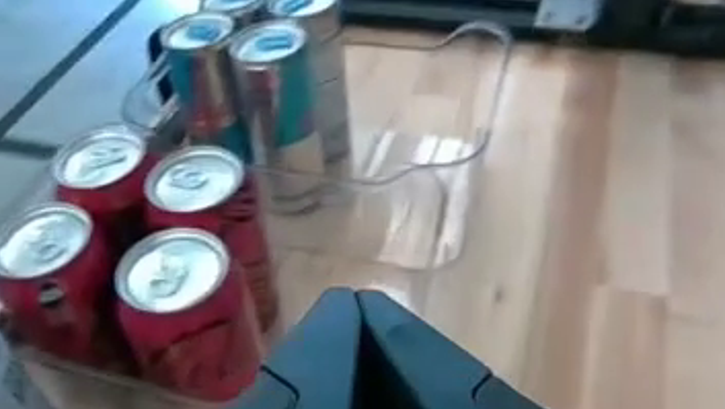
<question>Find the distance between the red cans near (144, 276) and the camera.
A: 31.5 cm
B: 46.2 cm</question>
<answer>A</answer>
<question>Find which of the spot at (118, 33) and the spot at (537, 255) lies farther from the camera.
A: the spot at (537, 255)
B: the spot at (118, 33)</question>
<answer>B</answer>
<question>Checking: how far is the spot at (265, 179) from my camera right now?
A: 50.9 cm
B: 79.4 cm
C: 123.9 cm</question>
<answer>A</answer>
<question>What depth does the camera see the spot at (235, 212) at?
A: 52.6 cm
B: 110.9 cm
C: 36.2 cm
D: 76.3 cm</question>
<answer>C</answer>
